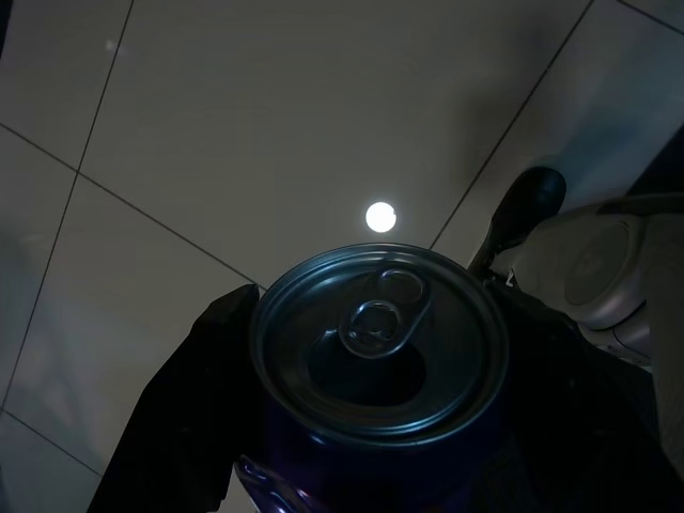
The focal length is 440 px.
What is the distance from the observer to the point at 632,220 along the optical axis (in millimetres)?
243

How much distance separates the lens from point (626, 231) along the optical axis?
23.8cm

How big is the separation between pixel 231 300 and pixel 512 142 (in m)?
0.509

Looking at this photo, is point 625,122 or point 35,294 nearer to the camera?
point 625,122

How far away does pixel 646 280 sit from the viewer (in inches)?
8.03

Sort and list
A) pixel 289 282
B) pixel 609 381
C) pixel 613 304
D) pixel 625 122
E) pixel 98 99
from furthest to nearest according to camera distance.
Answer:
pixel 98 99 → pixel 625 122 → pixel 613 304 → pixel 289 282 → pixel 609 381

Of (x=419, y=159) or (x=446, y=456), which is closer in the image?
(x=446, y=456)

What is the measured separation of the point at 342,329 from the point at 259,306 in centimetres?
1.7

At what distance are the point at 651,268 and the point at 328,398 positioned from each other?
0.198 meters

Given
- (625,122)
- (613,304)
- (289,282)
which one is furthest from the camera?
(625,122)

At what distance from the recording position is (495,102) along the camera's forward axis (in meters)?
0.517

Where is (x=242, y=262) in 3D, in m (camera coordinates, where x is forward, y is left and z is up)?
(0.652, 0.155, -0.011)

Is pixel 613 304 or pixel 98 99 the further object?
pixel 98 99

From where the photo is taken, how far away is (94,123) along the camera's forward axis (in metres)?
0.671

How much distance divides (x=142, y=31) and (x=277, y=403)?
698 mm

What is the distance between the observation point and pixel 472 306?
0.086m

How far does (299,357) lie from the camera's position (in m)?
0.079

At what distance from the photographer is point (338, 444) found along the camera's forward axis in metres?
0.066

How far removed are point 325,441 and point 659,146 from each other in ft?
1.876

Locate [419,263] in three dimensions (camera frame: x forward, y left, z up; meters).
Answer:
(0.093, -0.016, -0.002)

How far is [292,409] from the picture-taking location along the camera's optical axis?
0.069m

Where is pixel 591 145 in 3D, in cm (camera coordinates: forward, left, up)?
(50.3, -28.5, 12.7)

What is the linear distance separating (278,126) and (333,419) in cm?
56.6
